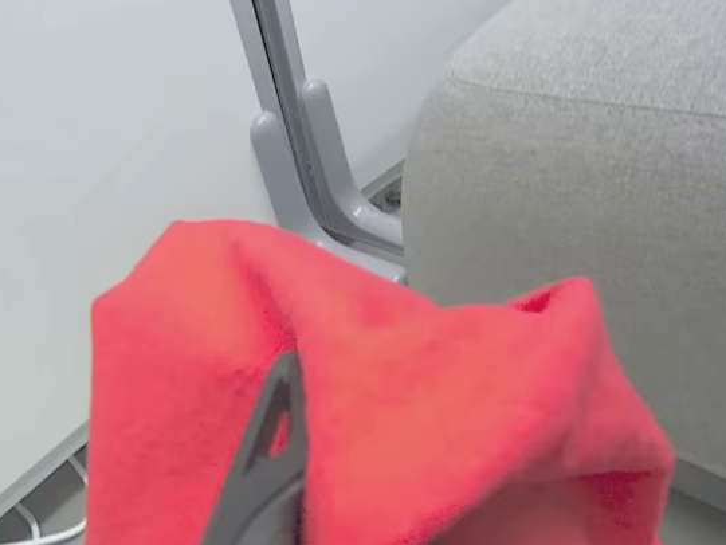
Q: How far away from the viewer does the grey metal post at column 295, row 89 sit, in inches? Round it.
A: 28
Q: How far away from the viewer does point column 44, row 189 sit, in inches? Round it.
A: 21
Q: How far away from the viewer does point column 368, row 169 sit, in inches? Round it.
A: 33
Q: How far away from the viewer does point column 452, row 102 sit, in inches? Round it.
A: 17
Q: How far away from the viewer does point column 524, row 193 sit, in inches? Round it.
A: 16
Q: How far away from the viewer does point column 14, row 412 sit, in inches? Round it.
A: 22
